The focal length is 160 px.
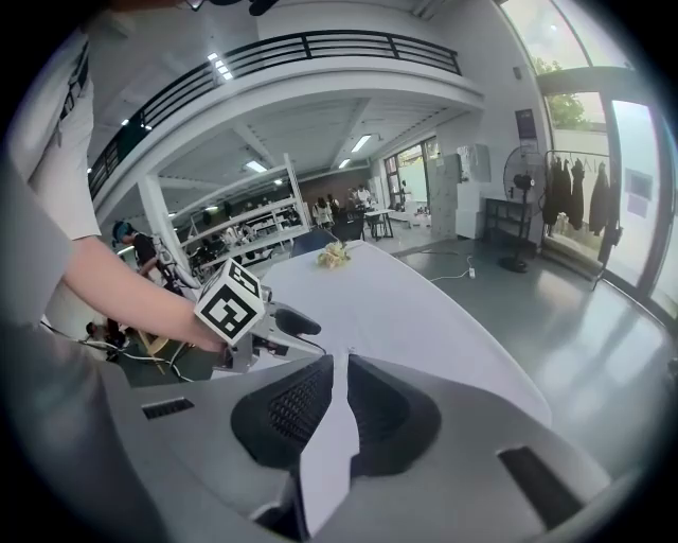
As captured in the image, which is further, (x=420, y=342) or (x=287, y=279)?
(x=287, y=279)

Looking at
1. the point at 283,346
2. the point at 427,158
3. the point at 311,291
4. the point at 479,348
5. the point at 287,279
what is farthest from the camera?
the point at 427,158

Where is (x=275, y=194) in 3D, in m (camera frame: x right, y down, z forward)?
(-2.152, -2.753, 4.919)

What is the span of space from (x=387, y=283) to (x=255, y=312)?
44.8cm

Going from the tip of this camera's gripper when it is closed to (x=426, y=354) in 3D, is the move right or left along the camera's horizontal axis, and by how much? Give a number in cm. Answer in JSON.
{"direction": "right", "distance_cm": 18.2}

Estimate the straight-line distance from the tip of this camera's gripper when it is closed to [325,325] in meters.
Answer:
0.33

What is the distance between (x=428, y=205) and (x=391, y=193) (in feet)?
5.46

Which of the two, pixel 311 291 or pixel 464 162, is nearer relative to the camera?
pixel 311 291

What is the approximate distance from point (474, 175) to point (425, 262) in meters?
2.10

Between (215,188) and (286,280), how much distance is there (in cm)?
529.4

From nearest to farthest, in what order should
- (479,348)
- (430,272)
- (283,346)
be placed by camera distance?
(283,346) → (479,348) → (430,272)

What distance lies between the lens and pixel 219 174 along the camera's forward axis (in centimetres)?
320.5

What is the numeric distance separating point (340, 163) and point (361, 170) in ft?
2.65

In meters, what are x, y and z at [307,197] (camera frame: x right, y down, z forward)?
(-1.112, -2.764, 5.328)

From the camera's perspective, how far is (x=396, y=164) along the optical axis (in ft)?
16.39

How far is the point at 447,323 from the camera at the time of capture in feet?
1.07

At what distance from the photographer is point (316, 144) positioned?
11.707 ft

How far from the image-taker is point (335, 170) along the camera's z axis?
514.7cm

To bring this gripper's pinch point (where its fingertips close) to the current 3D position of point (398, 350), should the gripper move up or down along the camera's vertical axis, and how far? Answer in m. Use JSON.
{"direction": "down", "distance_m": 0.105}

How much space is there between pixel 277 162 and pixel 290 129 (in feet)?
5.68

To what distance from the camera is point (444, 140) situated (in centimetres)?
269.7

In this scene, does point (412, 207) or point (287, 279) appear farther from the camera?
point (412, 207)

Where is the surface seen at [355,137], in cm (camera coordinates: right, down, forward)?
(44.0, -363.6, 343.0)

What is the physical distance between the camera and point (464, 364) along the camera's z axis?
23.0cm

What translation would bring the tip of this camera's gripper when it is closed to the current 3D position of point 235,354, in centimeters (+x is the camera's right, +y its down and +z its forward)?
(-13.3, 5.5, 7.4)

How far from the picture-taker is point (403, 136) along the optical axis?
3.84 meters

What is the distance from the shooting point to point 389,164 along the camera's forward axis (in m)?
5.21
